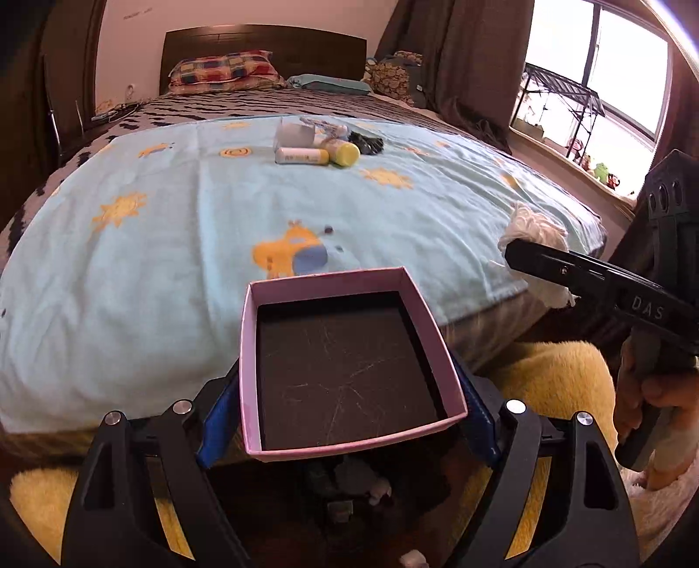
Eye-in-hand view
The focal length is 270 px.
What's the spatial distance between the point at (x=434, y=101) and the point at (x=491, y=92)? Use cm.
About 41.5 cm.
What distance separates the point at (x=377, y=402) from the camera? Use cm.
Approximately 9.4 cm.
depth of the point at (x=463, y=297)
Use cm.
19.1 cm or so.
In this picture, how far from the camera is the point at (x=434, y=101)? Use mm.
Its depth is about 1338 mm.
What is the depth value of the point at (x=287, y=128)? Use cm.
Maybe 28.5 cm.
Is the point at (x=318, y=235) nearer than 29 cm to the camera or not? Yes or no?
Yes
